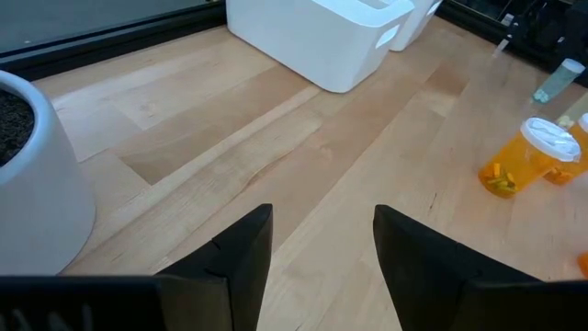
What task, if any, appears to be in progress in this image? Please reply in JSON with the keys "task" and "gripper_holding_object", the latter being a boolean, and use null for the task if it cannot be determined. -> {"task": null, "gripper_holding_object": false}
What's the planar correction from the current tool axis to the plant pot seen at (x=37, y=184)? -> Before approaching the plant pot seen at (x=37, y=184), the arm must first move 11.6 cm to the left and 0.8 cm up.
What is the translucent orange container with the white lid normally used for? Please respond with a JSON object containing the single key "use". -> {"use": "holding medication such as pills or capsules"}
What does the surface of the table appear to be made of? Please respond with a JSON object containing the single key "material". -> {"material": "wood"}
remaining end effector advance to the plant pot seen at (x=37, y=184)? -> In the pointing direction, the distance still to close between the jaws and the plant pot seen at (x=37, y=184) is 1.4 cm.
